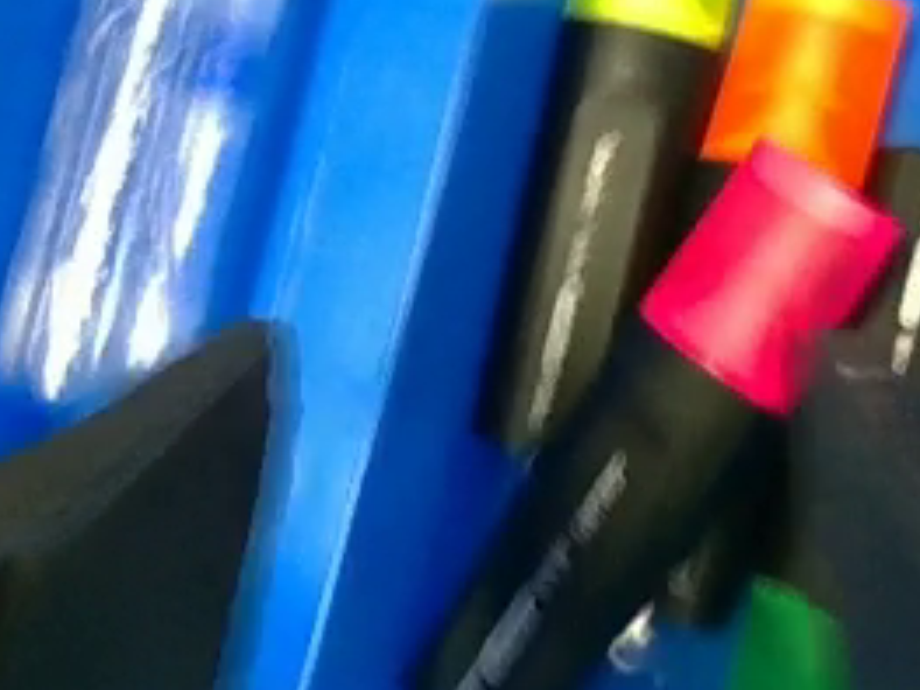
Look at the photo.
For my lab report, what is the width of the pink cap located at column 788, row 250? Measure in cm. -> 2.6 centimetres
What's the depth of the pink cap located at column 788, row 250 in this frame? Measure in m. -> 0.198 metres
